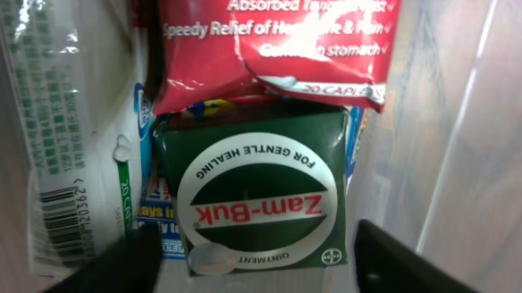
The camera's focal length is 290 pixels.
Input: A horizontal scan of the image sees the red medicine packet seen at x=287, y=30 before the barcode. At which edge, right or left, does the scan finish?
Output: Left
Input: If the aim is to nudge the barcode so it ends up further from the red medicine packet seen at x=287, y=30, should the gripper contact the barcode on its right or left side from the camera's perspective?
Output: Right
